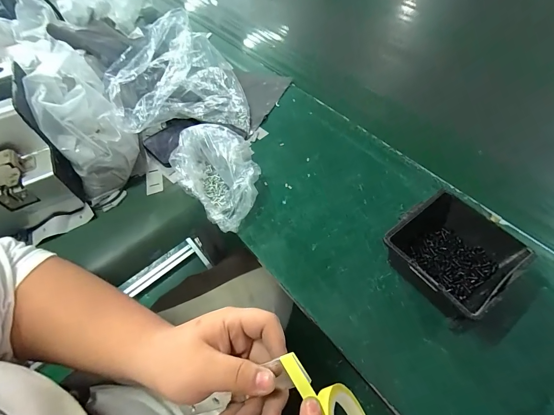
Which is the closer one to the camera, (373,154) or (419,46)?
(373,154)

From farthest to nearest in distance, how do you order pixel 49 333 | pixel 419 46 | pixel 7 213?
pixel 419 46, pixel 7 213, pixel 49 333

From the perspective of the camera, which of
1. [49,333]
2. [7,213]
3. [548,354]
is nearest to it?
[49,333]

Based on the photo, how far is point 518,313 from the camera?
0.342m

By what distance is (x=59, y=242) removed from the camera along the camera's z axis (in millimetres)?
423

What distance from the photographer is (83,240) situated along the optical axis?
430mm

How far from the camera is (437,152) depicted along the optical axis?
1.205 m

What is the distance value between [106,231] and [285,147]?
0.304 m

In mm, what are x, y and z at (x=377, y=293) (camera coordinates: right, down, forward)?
(121, 104, 368)

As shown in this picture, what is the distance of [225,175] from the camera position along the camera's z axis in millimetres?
480

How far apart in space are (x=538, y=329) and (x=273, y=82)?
55.7 centimetres

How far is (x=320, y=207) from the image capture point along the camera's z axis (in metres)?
0.443

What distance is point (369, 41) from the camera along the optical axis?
49.63 inches

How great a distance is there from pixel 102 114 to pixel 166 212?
168mm

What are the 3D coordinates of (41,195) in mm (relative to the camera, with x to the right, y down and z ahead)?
(-319, -16, 412)

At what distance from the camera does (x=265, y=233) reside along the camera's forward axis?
16.84 inches

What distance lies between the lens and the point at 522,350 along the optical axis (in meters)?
0.323

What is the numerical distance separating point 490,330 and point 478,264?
7.5 cm

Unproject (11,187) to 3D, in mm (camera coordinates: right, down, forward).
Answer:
(-339, -25, 388)

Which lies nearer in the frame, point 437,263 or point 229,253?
point 437,263

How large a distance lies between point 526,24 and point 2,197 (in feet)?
4.336

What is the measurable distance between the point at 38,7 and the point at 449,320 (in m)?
0.836

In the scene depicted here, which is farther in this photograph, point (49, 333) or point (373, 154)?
point (373, 154)
